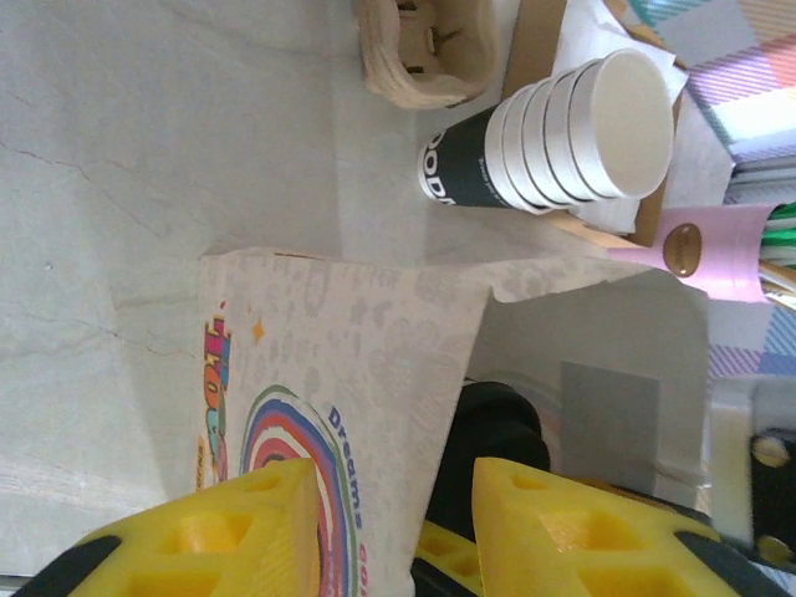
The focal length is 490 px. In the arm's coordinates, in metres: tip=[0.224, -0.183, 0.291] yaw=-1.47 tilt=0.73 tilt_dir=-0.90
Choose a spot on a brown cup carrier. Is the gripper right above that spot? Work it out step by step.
Brown cup carrier: pixel (429, 50)
Going straight down, the gripper lands at: (136, 328)
Gap right in the image ≈ 0.211 m
Gap up in the image ≈ 0.207 m
Image right, in the arm's axes = (cos(yaw), sin(yaw)) = (cos(-1.47), sin(-1.47)) = (0.101, -0.995)
Image up, in the arm's axes = (-sin(yaw), cos(yaw)) = (0.995, 0.101)
Move = gap right × image right + gap up × image up = 0.211 × (0.101, -0.995) + 0.207 × (0.995, 0.101) = (0.227, -0.189) m
Goal = tip + move = (0.224, -0.183) + (0.227, -0.189) = (0.451, -0.372) m
Length of the move = √(0.227² + (-0.189)²) = 0.295 m
Lined up (within 0.02 m)? 0.295 ≥ 0.02, so no
